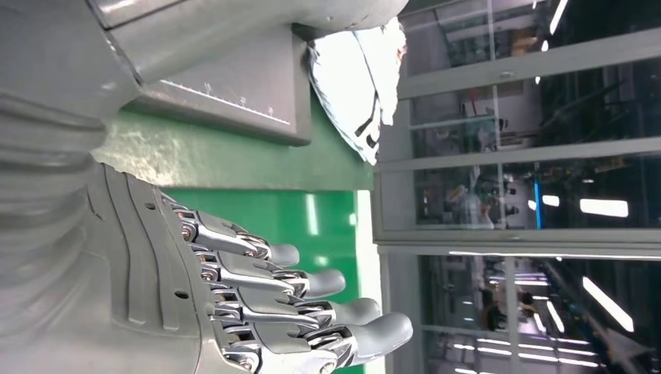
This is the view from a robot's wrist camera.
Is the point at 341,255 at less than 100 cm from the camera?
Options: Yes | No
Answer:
Yes
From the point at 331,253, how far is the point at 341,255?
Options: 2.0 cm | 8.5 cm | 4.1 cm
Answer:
4.1 cm
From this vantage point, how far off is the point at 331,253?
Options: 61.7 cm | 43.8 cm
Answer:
61.7 cm
